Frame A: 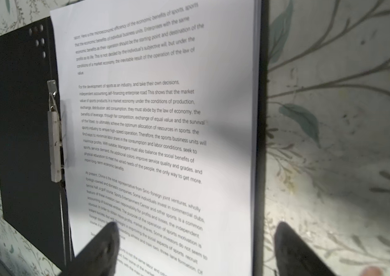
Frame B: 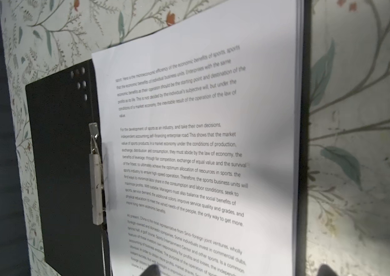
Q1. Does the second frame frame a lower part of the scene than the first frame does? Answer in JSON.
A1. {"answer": "no"}

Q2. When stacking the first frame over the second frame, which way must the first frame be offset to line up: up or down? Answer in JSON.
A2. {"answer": "down"}

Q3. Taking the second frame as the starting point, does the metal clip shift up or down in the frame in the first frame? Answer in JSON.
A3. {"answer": "up"}

